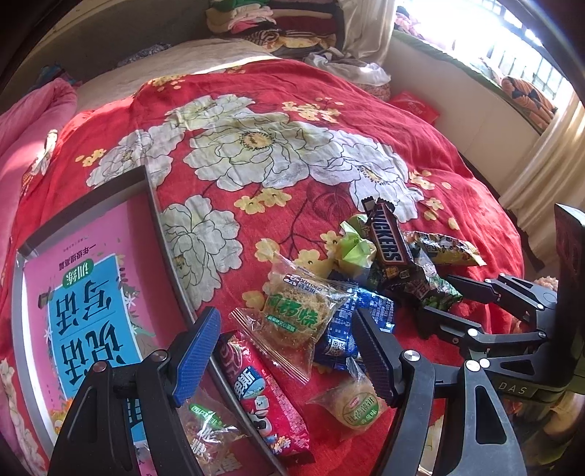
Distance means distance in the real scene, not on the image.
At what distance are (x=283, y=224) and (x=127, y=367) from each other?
158mm

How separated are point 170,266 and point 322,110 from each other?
1.092ft

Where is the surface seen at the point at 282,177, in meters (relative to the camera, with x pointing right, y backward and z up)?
(-0.006, -0.219, 0.074)

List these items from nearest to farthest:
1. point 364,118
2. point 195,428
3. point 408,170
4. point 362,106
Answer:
point 195,428, point 408,170, point 364,118, point 362,106

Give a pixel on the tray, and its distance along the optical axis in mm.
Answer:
(157,227), 165 mm

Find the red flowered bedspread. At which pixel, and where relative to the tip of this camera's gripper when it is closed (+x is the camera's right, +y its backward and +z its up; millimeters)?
(328, 95), offset (78, -222, 332)

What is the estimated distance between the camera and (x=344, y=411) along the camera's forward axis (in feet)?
0.373

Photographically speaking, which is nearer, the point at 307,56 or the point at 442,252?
the point at 442,252

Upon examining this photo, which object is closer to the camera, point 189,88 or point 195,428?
point 195,428

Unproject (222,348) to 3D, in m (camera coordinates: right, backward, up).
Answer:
(-0.042, -0.131, -0.062)

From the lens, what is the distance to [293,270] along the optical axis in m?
0.161

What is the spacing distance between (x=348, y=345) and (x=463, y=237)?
17.9cm

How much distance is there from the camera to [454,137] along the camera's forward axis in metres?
1.058

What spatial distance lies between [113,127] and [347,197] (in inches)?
17.26

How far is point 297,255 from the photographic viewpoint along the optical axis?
18.2cm

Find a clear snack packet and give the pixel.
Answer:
(205, 425)

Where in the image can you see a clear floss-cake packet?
[296,315]

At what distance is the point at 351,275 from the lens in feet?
0.542

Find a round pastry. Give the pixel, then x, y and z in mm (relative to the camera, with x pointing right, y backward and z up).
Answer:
(355, 402), at (43, -115, -96)

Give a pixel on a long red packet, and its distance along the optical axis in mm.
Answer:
(263, 402), 116 mm

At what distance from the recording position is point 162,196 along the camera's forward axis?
212 millimetres

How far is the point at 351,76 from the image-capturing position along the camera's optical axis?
95.9cm

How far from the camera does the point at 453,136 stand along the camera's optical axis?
3.484 ft
